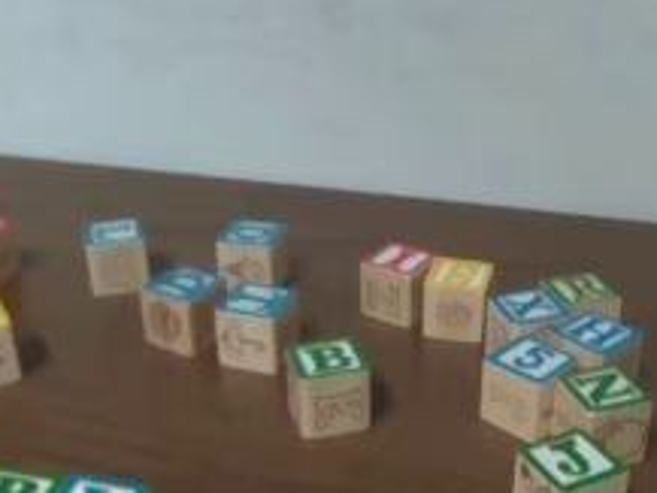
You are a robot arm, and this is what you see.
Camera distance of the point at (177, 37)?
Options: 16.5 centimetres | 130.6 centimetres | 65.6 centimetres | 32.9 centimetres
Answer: 65.6 centimetres
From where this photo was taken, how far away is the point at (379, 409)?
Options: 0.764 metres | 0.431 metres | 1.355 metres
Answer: 0.431 metres
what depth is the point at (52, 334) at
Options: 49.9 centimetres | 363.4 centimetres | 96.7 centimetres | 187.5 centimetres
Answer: 49.9 centimetres
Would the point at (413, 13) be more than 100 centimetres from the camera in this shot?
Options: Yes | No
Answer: No
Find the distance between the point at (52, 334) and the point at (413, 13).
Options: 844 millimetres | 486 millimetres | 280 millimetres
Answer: 280 millimetres
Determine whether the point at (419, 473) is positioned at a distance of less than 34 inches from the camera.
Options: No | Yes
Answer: Yes
